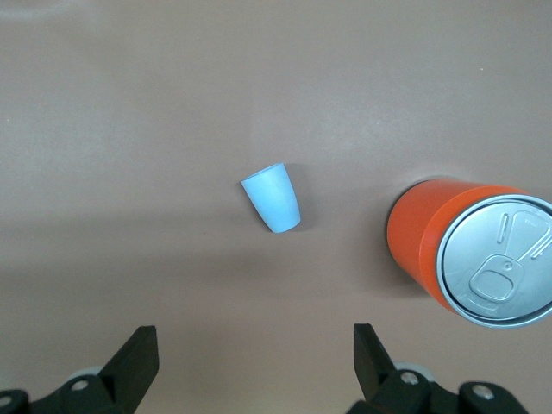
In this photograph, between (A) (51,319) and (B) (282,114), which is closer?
(B) (282,114)

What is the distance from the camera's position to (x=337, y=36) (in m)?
0.556

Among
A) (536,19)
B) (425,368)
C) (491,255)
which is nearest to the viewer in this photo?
(491,255)

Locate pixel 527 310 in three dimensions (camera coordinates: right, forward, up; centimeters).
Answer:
(30.2, 40.0, -12.4)

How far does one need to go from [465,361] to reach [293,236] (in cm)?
40.1

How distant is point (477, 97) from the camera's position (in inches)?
21.85

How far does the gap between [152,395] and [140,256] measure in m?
0.293

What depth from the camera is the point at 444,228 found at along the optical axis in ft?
1.311

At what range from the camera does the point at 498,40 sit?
541mm

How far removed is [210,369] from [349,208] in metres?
0.417

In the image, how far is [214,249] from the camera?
24.51 inches

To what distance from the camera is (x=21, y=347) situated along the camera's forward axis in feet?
2.220

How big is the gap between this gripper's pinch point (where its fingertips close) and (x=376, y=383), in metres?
0.063

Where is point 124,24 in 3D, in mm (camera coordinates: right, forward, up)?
(-267, 574, 320)

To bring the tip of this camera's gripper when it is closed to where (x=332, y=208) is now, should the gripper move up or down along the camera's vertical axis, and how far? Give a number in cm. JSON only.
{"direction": "up", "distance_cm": 6.0}

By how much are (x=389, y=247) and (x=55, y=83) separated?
664mm

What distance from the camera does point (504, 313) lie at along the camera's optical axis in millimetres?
401

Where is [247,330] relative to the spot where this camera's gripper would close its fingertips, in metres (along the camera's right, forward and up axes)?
(-0.047, 0.477, -0.176)

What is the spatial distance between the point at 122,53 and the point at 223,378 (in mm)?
636

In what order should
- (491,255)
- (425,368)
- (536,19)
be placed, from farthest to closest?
(425,368)
(536,19)
(491,255)

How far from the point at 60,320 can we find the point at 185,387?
28.5cm

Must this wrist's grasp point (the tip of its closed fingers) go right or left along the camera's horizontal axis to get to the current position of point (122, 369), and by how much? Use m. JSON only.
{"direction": "left", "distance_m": 0.044}

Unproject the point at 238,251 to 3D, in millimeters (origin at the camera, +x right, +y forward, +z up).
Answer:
(-74, 620, -80)

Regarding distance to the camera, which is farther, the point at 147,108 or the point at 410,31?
the point at 147,108

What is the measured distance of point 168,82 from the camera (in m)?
0.584

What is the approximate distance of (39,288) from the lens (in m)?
0.655

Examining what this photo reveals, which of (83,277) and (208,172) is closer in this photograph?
(208,172)
